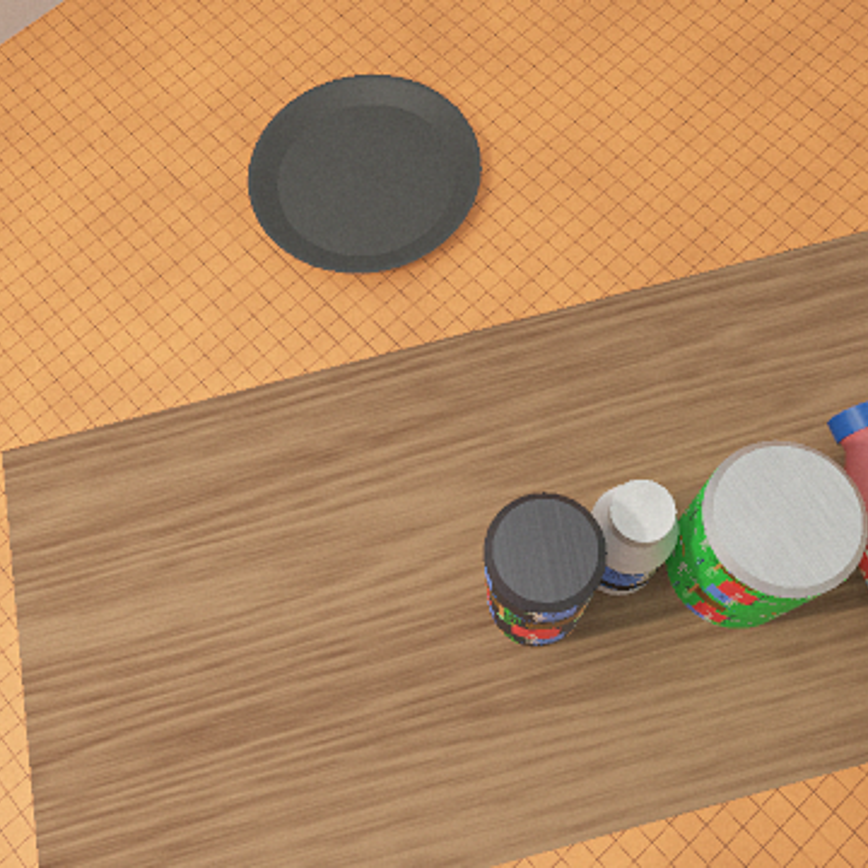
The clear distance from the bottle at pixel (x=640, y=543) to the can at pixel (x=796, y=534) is 0.5cm.
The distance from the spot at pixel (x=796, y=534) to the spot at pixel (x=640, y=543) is 6.9cm.
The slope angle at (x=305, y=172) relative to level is 0 degrees.
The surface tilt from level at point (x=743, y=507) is 0 degrees.
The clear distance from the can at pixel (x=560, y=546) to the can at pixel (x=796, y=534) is 4.9cm.
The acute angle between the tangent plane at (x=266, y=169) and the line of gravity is 61 degrees.
